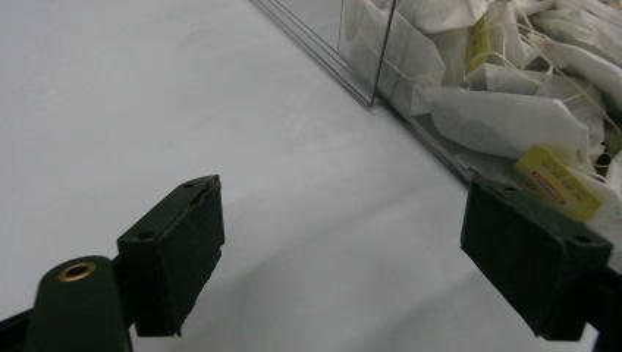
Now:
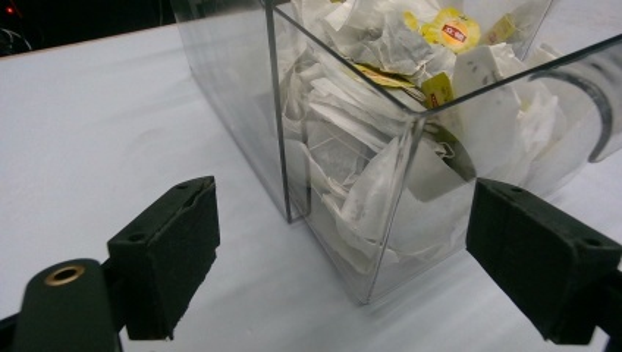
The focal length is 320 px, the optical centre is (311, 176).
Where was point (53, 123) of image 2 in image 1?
[87, 20]
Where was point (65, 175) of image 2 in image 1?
[116, 67]
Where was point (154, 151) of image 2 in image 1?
[208, 48]
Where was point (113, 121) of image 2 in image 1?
[154, 19]
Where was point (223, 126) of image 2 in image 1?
[276, 27]
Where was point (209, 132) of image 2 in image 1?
[262, 32]
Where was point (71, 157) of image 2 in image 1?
[118, 51]
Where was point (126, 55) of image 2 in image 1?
out of view
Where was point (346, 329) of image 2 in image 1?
[446, 197]
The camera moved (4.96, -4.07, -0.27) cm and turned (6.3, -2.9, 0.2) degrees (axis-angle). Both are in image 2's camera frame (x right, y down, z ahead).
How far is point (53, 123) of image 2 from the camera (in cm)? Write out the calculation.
Same point in image 1: (87, 20)
Lens distortion: small
Corrected for the turn = (87, 20) rotated by (-6.3, 2.9, -0.2) degrees = (119, 66)
Disparity in x = 119 - 53 = 66 px
Pixels from centre = 119 - 311 = -192 px
Depth = (focal length * move right - pixels from centre * move ahead) / disparity = (320 * 4.96 - (-192) * (-0.27)) / 66 = (1587.2 - 51.84) / 66 = 1535.36 / 66 = 23.3 cm
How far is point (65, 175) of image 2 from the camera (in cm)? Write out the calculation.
Same point in image 1: (116, 67)
Lens distortion: small
Corrected for the turn = (116, 67) rotated by (-6.3, 2.9, -0.2) degrees = (143, 108)
Disparity in x = 143 - 65 = 78 px
Pixels from centre = 143 - 311 = -168 px
Depth = (focal length * move right - pixels from centre * move ahead) / disparity = (320 * 4.96 - (-168) * (-0.27)) / 78 = (1587.2 - 45.36) / 78 = 1541.84 / 78 = 19.8 cm
